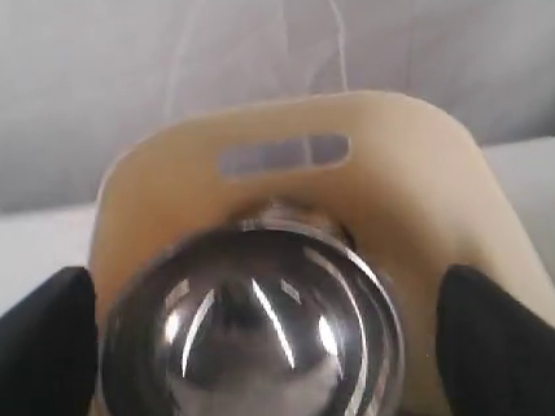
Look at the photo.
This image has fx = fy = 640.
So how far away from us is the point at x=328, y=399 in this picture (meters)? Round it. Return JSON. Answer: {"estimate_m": 0.25}
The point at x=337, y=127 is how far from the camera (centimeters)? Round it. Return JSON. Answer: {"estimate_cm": 34}
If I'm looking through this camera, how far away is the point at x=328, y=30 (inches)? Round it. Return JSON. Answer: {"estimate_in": 18}
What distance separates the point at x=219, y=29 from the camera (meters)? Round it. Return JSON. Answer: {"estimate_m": 0.45}
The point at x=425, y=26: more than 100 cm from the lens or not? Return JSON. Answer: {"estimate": false}
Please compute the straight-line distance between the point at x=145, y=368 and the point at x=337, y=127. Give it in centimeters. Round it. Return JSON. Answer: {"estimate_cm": 16}
